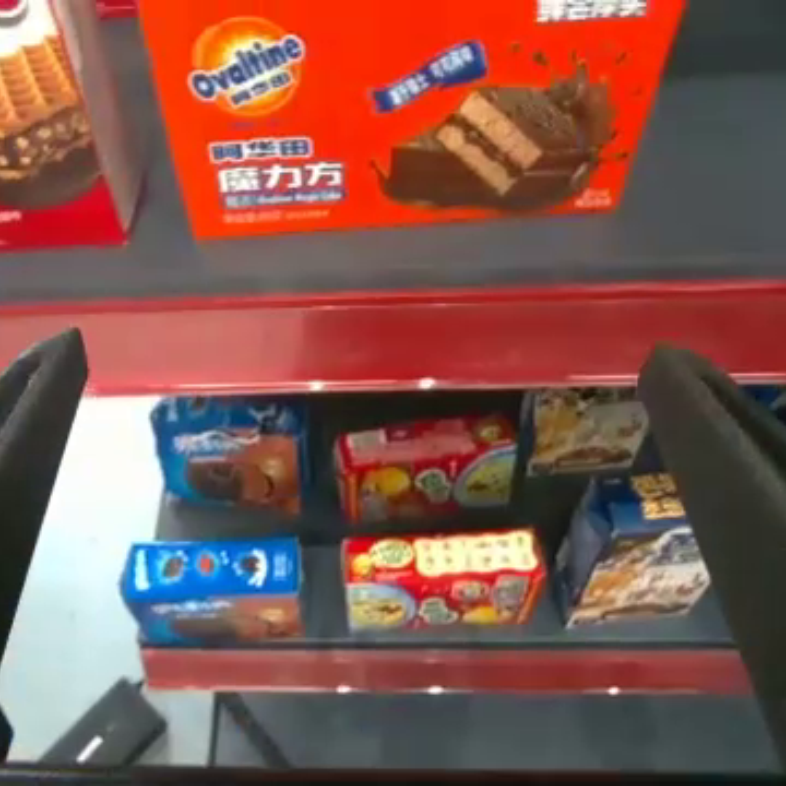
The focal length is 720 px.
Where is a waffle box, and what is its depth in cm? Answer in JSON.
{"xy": [380, 112], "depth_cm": 24.2}
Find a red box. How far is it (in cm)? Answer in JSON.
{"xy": [424, 579], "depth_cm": 51.8}
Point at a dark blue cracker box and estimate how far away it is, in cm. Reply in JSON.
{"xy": [210, 592], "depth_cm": 52.0}
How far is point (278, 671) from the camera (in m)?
0.573
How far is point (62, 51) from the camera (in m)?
0.225
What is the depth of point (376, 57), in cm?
22.8
